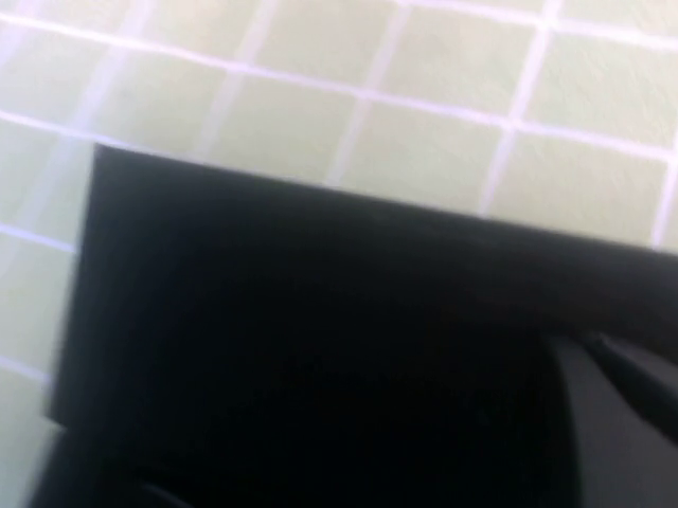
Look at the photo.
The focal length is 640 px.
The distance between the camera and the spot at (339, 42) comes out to 25.0 cm.
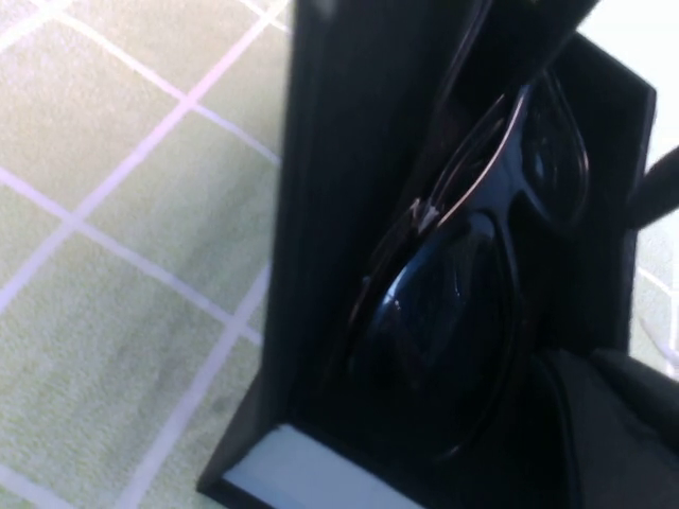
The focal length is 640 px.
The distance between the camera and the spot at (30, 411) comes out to 11.2 cm.
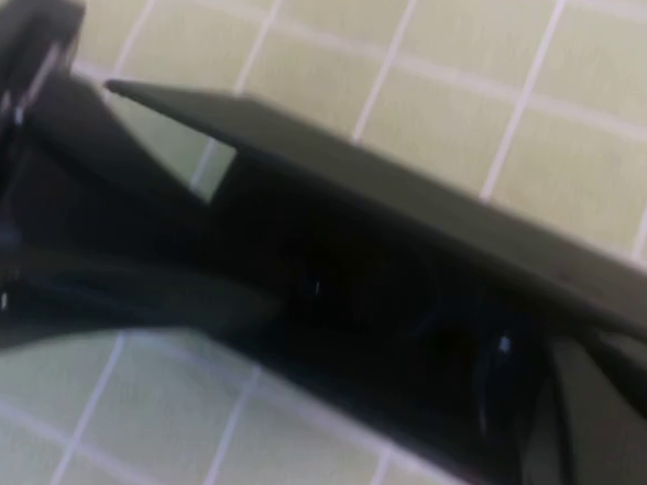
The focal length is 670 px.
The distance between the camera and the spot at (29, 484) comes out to 22.3 cm.
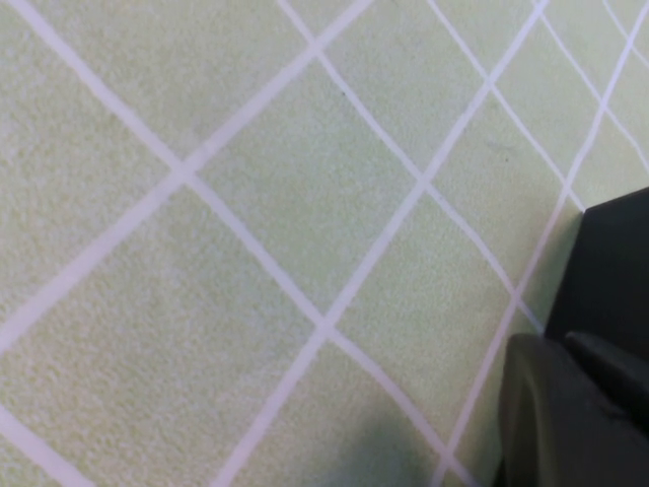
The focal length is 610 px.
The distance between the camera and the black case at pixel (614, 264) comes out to 15.3 cm.
